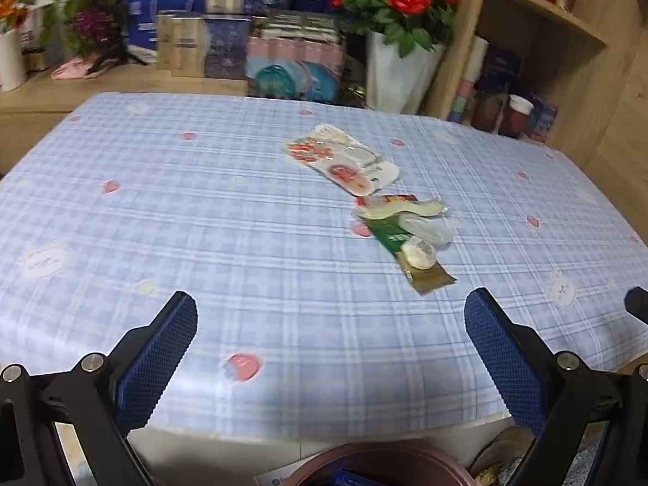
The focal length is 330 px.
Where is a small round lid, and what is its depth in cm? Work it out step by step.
Location: (412, 253)
Edges: (410, 239), (430, 268)
Size in the image = √((430 − 410)² + (268 − 239)²) = 35 px
True size ≈ 3.7 cm
Distance from the camera = focal length × true size ÷ size in the image = 330 × 3.7 ÷ 35 = 34.9 cm
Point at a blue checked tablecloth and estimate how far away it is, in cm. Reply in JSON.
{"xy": [167, 215], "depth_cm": 34.8}
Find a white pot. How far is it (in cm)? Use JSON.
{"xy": [401, 78], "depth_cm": 67.1}
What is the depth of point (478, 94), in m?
0.799
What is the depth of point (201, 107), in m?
0.580
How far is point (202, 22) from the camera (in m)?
0.702
